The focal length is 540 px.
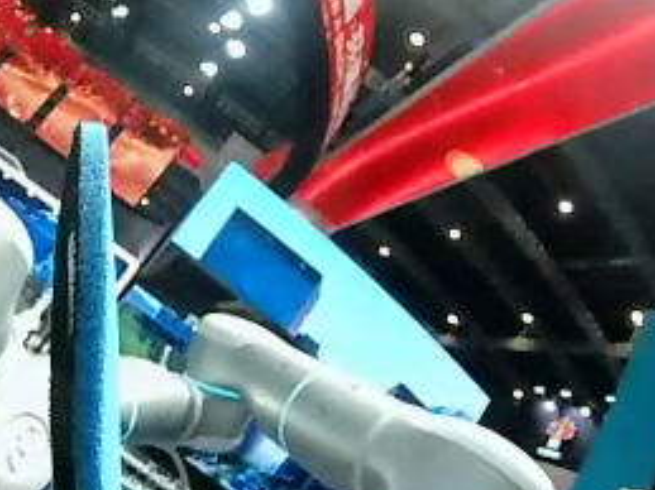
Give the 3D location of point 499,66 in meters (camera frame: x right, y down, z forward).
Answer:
(1.471, -1.423, 4.013)

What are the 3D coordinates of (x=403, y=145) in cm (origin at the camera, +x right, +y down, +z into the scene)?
(73.4, -91.1, 487.2)

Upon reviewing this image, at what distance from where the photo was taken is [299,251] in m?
2.532

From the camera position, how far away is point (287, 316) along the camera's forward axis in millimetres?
2460

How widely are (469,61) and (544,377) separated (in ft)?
14.025

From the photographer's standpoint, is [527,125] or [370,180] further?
[370,180]

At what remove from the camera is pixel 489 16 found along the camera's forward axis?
421.9 cm

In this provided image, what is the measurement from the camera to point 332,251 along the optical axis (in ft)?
8.514

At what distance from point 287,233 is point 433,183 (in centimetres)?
279.3

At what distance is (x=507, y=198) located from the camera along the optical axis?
17.603ft

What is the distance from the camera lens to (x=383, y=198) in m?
5.461

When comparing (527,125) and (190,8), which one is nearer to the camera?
(527,125)

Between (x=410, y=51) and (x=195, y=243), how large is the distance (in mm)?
3515

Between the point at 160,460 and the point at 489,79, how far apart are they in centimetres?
364.2

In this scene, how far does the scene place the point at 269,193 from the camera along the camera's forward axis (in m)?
2.513

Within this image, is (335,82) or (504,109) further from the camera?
(335,82)

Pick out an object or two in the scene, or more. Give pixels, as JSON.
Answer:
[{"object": "insole", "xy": [92, 344]}]

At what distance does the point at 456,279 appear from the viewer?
6579 mm
